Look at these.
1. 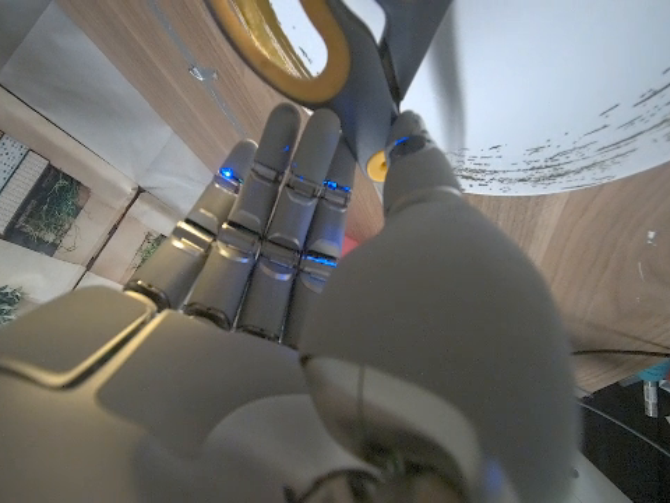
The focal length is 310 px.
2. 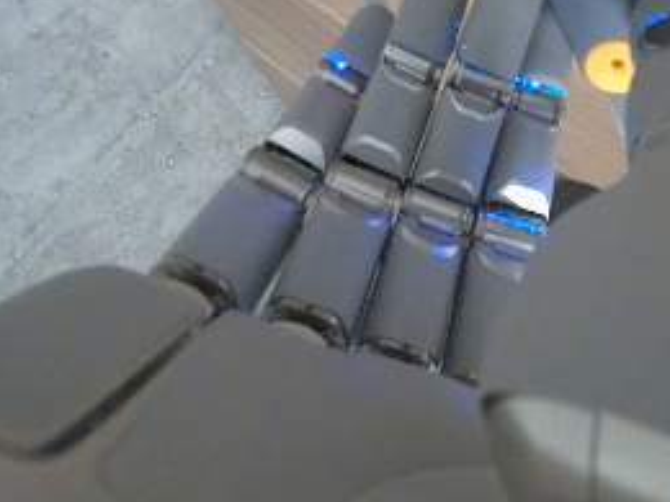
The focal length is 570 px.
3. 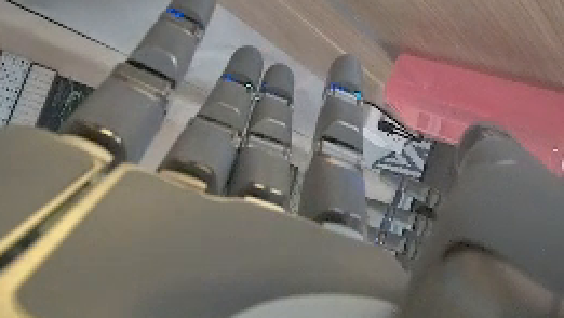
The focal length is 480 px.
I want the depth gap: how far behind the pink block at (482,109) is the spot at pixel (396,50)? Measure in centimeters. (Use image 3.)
8.1

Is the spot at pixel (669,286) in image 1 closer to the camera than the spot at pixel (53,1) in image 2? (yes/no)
yes

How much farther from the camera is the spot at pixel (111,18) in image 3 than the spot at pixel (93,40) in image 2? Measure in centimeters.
13.5

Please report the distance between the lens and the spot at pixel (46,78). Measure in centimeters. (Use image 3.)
61.6

